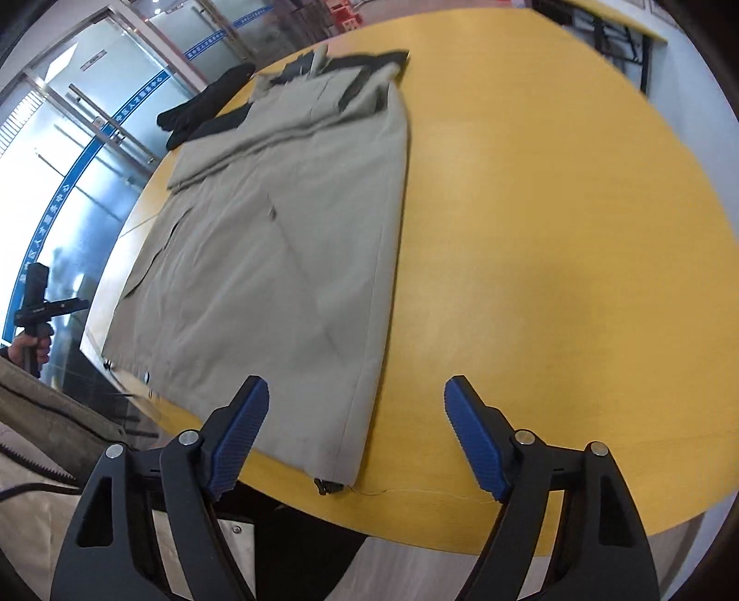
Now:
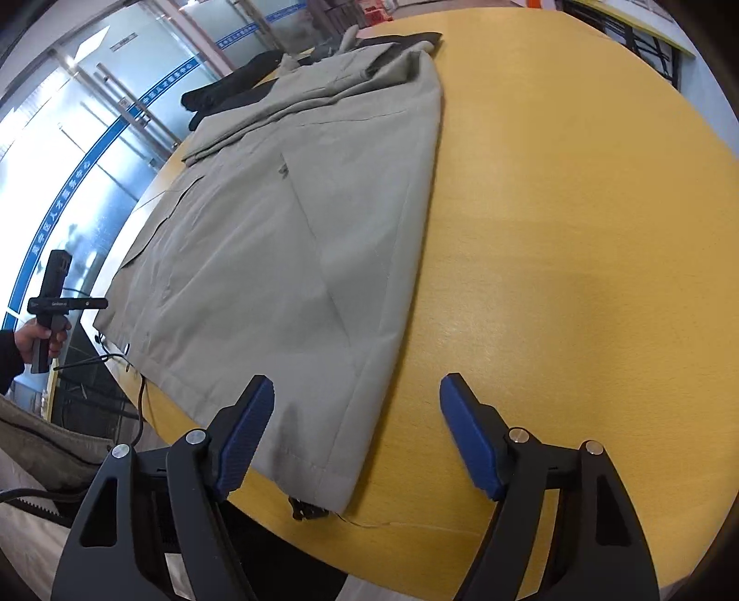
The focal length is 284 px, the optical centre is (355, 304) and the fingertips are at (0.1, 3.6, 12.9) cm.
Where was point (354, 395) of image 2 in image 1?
[352, 403]
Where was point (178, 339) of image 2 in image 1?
[200, 368]
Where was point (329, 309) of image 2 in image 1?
[327, 342]
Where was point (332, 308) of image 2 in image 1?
[329, 341]
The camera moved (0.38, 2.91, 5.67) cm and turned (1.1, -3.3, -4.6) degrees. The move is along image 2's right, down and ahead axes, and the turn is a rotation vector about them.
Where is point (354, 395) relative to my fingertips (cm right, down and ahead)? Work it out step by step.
Match in image 1: (352, 403)
Lens distortion: too large to triangulate
Depth ≈ 13.6 cm
Right of the camera ≈ -0.1 cm
Down from the camera ≈ 4.5 cm
From the fingertips = (right, down, depth) - fingertips = (-0.1, 4.5, 13.6) - (0.1, 3.6, 12.9) = (-0.2, 0.9, 0.7) cm
Would the fingertips close on that exact spot? maybe
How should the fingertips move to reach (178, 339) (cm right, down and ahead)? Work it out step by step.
Match in image 1: (200, 368)
Lens distortion: too large to triangulate
Depth ≈ 21.8 cm
Right of the camera ≈ -15.9 cm
Down from the camera ≈ 3.2 cm
From the fingertips = (right, down, depth) - fingertips = (-15.9, 3.2, 21.8) - (0.1, 3.6, 12.9) = (-16.0, -0.4, 8.9) cm
Would the fingertips close on that exact spot? no
